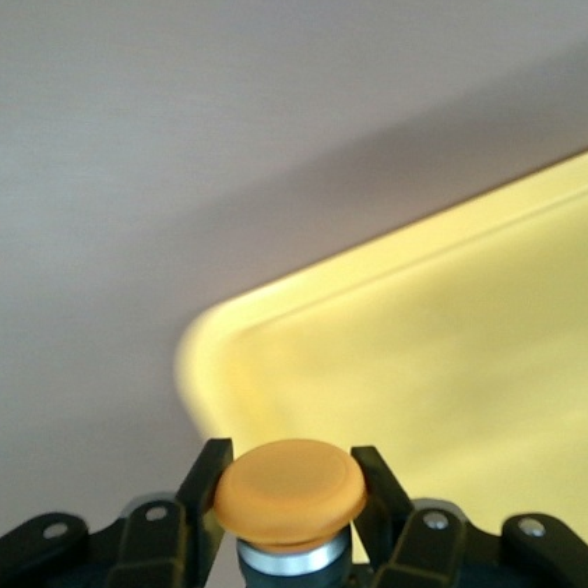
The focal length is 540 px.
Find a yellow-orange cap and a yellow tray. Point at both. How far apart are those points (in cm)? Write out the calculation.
Yellow-orange cap: pixel (292, 490), depth ≈ 13.2 cm
Yellow tray: pixel (556, 347), depth ≈ 27.0 cm
Gap across the image ≈ 12.3 cm
Depth gap = 27.0 - 13.2 = 13.8 cm
Distance = sqrt(gap across the image^2 + depth gap^2) = sqrt(12.3^2 + 13.8^2) = 18.5 cm
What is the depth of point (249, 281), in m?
0.26
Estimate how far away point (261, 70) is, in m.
0.24
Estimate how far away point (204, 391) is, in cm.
24.3
